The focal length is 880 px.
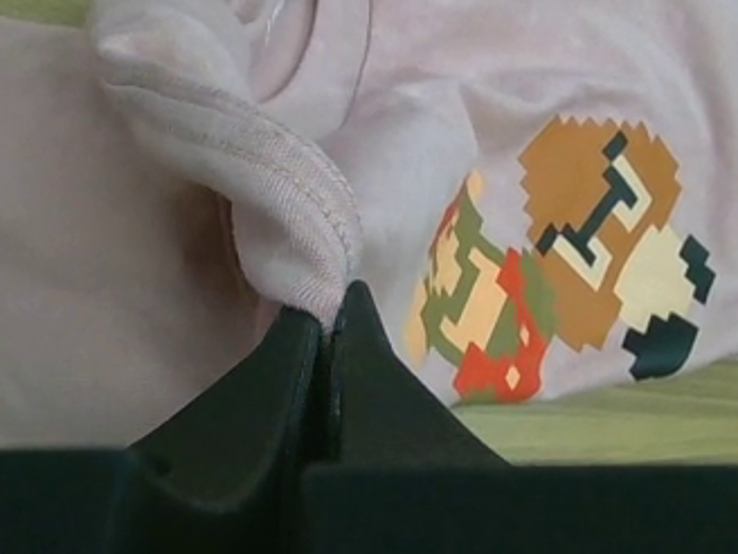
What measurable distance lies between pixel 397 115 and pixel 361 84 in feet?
0.072

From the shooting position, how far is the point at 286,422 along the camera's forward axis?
89 millimetres

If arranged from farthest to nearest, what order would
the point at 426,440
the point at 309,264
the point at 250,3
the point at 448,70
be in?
the point at 448,70 → the point at 250,3 → the point at 309,264 → the point at 426,440

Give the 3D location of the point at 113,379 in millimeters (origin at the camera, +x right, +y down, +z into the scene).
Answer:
(-75, 30, 262)

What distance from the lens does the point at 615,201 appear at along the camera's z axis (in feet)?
1.232

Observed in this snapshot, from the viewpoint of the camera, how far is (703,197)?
0.405m

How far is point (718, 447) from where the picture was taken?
1.303 feet

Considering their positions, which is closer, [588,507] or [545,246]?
[588,507]

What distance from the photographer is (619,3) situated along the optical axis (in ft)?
1.282

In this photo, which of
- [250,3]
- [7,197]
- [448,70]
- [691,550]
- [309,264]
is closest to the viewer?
[691,550]

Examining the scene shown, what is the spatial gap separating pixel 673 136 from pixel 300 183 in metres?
0.298

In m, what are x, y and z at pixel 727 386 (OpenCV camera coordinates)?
(0.163, 0.049, 0.405)

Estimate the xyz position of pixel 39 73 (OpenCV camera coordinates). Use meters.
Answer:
(-0.101, -0.062, 0.264)

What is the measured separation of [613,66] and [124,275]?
0.237 m

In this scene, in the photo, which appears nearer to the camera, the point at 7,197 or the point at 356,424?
the point at 356,424

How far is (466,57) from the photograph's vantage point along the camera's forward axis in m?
0.345

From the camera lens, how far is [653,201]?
0.388 meters

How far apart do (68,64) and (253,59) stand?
0.059 m

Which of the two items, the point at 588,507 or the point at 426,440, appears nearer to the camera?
the point at 588,507

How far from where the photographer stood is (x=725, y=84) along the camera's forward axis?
41.4 cm

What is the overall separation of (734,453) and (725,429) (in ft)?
0.039

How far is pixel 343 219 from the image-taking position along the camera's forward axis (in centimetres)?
14.8

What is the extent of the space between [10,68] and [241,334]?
0.107 metres
